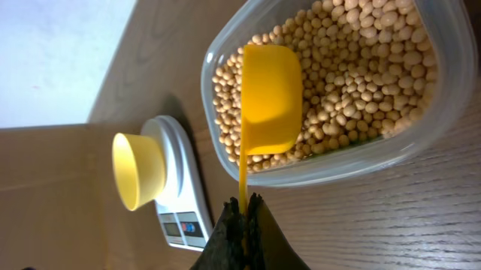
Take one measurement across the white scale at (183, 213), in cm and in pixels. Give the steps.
Physical size ≈ 21.4 cm
Edges: (157, 116), (192, 249)
Apparent size = √((192 − 157)² + (249 − 116)²) = 138 px
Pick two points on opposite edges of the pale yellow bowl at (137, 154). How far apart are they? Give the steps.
Physical size ≈ 10.0 cm
Edges: (135, 135), (143, 204)
Apparent size = √((143 − 135)² + (204 − 135)²) = 69 px
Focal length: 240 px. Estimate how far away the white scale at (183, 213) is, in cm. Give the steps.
Depth = focal length × physical size / apparent size = 240 × 21.4 / 138 = 37.2 cm
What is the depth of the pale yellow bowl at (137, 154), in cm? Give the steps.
Depth = focal length × physical size / apparent size = 240 × 10.0 / 69 = 34.8 cm
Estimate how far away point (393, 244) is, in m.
0.174
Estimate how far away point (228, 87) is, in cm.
19.1
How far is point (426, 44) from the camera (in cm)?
11.6
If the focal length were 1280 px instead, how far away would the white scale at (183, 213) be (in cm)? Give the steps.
Depth = focal length × physical size / apparent size = 1280 × 21.4 / 138 = 198.5 cm
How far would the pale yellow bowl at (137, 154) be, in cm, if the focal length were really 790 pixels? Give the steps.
Depth = focal length × physical size / apparent size = 790 × 10.0 / 69 = 114.5 cm
